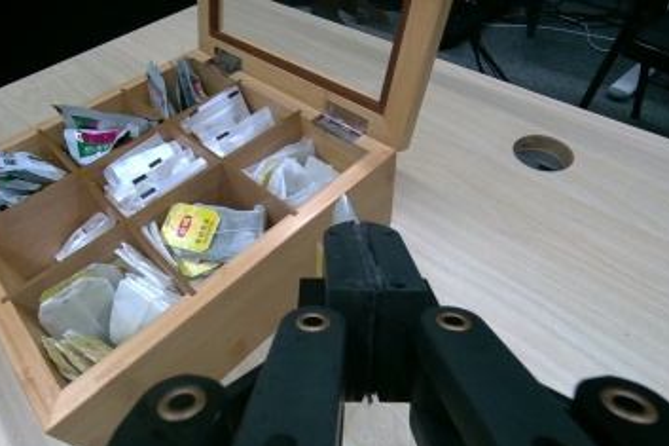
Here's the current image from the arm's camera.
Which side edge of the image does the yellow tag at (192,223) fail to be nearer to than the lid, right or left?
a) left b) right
b
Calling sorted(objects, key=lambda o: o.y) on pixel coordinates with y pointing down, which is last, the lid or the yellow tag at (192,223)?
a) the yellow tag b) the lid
a
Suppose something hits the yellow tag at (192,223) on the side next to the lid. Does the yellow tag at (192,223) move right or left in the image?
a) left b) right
a
